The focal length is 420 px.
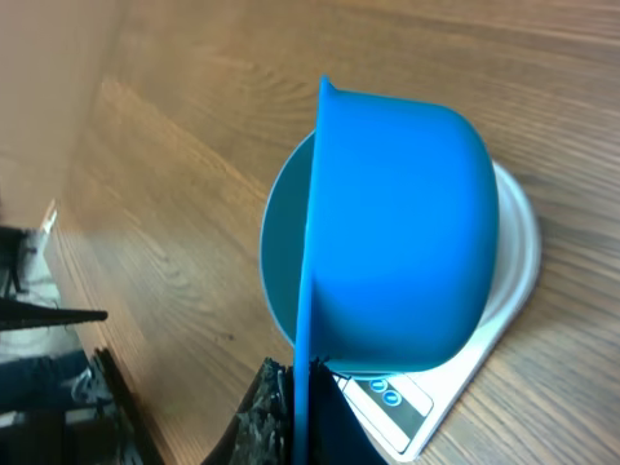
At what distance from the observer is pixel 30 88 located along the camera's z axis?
2.583 feet

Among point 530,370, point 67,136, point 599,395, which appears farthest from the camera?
point 67,136

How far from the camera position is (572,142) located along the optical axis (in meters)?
0.277

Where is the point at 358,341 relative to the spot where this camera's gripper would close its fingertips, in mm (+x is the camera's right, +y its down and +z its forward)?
(13, -7, 10)

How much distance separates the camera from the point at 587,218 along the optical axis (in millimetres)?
266

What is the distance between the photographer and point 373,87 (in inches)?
15.36

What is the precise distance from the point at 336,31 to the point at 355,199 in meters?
0.389

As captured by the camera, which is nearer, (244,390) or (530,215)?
(530,215)

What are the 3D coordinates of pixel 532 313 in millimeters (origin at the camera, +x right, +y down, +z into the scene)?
(148, 54, 278)

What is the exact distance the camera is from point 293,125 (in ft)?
1.485

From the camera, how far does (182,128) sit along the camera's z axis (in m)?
0.604

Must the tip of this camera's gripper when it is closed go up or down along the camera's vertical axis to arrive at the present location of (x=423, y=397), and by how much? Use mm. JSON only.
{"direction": "down", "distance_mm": 83}

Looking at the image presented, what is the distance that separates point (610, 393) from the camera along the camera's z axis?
0.246 m

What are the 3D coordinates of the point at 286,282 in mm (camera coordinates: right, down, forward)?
(-18, 37, 311)

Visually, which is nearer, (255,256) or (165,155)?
(255,256)

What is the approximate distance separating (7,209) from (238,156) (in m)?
0.657

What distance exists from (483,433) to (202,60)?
565 millimetres

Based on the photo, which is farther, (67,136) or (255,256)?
(67,136)

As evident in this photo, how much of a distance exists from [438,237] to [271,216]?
221mm

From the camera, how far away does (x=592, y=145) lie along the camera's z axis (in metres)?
0.270

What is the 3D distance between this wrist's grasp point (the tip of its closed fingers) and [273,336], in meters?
0.344

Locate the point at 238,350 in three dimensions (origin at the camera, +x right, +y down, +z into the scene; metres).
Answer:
(-0.079, 0.130, 0.460)

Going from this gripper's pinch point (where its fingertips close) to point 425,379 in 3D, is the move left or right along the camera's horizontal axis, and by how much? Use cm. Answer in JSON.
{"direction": "right", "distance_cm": 8.3}

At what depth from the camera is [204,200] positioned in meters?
0.541

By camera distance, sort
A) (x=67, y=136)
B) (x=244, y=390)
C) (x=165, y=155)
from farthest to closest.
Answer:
(x=67, y=136), (x=165, y=155), (x=244, y=390)

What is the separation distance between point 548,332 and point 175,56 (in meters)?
0.631

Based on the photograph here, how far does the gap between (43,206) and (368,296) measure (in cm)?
100.9
